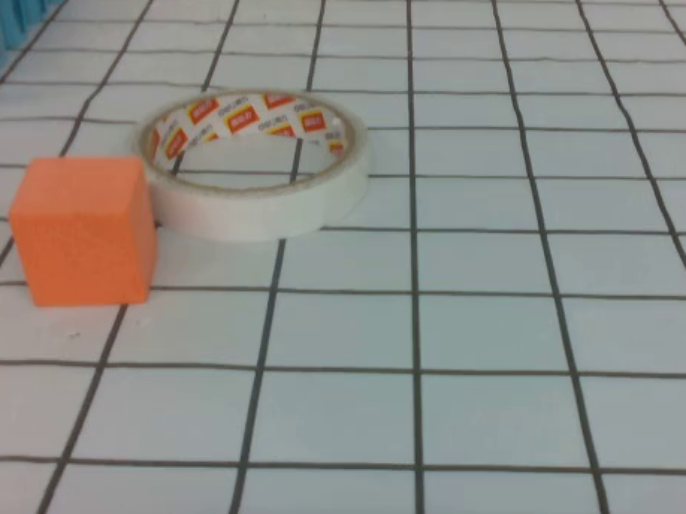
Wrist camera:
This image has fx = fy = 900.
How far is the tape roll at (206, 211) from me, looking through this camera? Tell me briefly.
The distance between the lens and the tape roll at (206, 211) is 30.5 cm.
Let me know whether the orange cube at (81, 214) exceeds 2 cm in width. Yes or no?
yes
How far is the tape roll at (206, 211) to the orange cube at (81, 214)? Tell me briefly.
Straight-line distance, the tape roll at (206, 211) to the orange cube at (81, 214): 5.1 cm.
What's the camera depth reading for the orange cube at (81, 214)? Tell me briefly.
The distance between the lens and the orange cube at (81, 214) is 26.3 cm.
